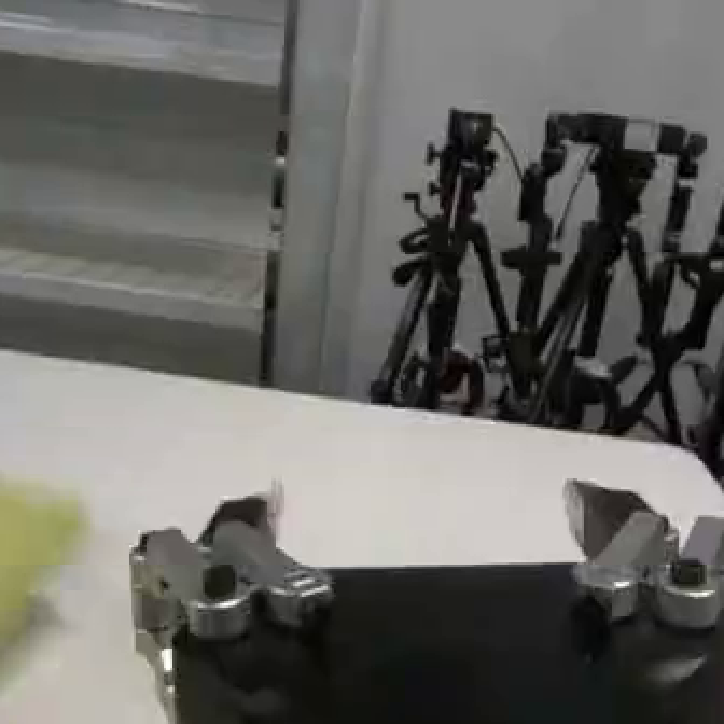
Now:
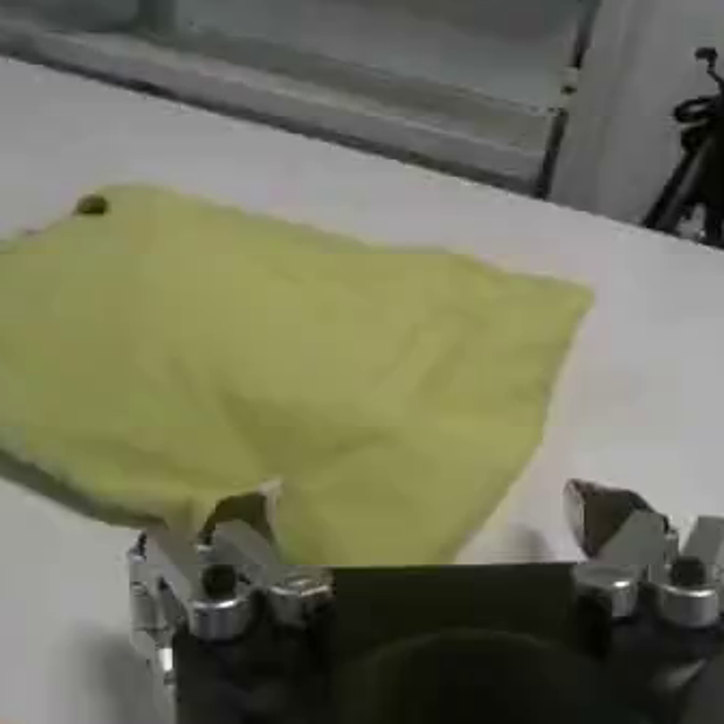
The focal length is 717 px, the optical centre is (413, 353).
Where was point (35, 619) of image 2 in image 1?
out of view
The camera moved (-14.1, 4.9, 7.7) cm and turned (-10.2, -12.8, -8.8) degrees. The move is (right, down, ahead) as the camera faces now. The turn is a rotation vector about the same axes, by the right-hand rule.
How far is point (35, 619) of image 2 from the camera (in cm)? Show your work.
Same point in image 1: out of view, so can't triangulate
Depth by eye ≈ 17.1 cm
